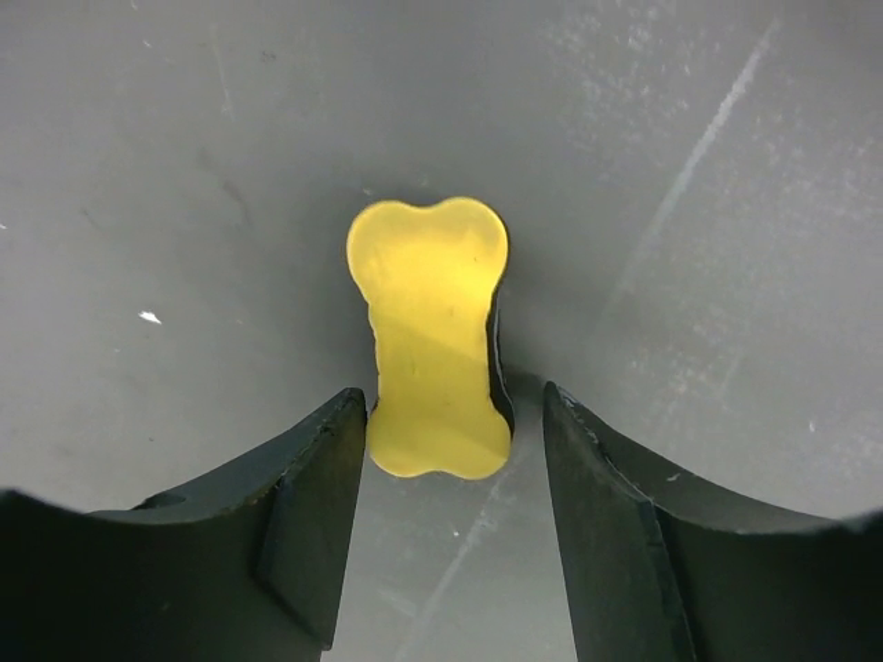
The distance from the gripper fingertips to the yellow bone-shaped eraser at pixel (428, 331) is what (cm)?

It's 2.7 centimeters.

